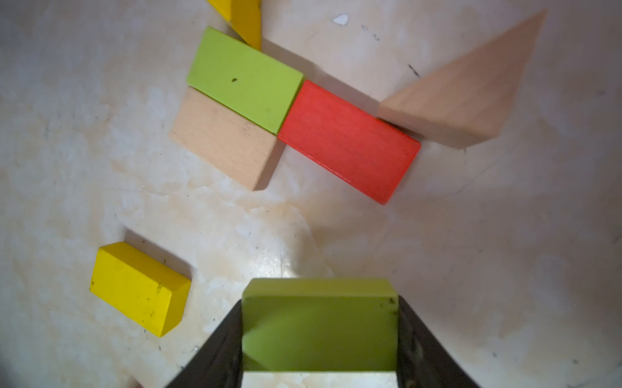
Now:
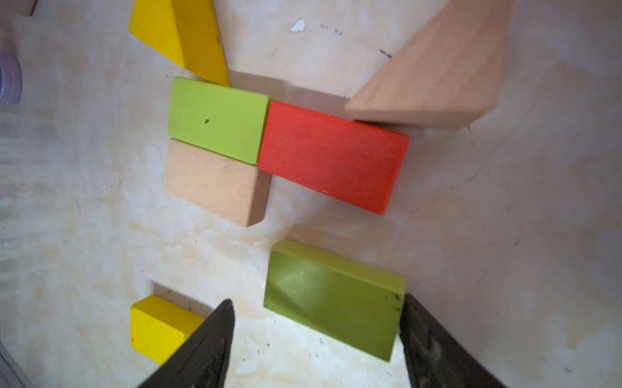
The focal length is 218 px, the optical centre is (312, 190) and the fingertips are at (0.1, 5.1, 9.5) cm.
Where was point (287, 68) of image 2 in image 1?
[322, 54]
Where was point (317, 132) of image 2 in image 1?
[343, 119]
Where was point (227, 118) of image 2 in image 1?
[257, 83]
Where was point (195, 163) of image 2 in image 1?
[212, 117]
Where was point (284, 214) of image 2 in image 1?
[288, 187]
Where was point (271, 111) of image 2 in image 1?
[303, 89]
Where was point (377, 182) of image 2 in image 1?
[387, 176]
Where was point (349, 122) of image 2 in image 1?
[373, 118]
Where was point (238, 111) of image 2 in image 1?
[270, 79]
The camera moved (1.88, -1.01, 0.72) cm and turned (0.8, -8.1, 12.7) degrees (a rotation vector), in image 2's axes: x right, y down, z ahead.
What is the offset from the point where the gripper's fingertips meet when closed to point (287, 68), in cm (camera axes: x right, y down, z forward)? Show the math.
In image 1: (322, 54)
Lens distortion: small
With the camera's turn undone = (322, 54) rotated by (-0.8, 8.1, -12.7) degrees = (323, 55)
Shift in x = 323 − 287 = 36 px
Pixels from centre = 323 − 312 = 11 px
Depth = (focal length × move right − pixels from centre × move ahead) ÷ shift = (218 × 1.88 − 11 × 0.72) ÷ 36 = (409.84 − 7.92) ÷ 36 = 401.92 ÷ 36 = 11.2 cm
Right of the camera ≈ -1.3 cm
Down from the camera ≈ -5.9 cm
From the fingertips = (right, down, depth) − fingertips = (-1.3, -5.9, 11.2) − (0.1, 5.1, 9.5) = (-1.4, -11.0, 1.7) cm
If I closed now, would that point be between the fingertips? no
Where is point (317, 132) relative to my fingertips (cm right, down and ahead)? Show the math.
In image 1: (343, 119)
Lens distortion: small
With the camera's turn undone = (343, 119) rotated by (-0.8, 8.1, -12.7) degrees = (358, 112)
Shift in x = 358 − 317 = 41 px
Pixels from centre = 358 − 312 = 46 px
Depth = (focal length × move right − pixels from centre × move ahead) ÷ shift = (218 × 1.88 − 46 × 0.72) ÷ 41 = (409.84 − 33.12) ÷ 41 = 376.72 ÷ 41 = 9.2 cm
Right of the camera = (x − centre x) × depth ÷ focal length = (317 − 312) × 9.2 ÷ 218 = 0.2 cm
Down from the camera = (y − centre y) × depth ÷ focal length = (132 − 190) × 9.2 ÷ 218 = -2.4 cm
From the fingertips = (right, down, depth) − fingertips = (0.2, -2.4, 9.2) − (0.1, 5.1, 9.5) = (0.1, -7.5, -0.3) cm
If I closed now, would that point be between the fingertips? no
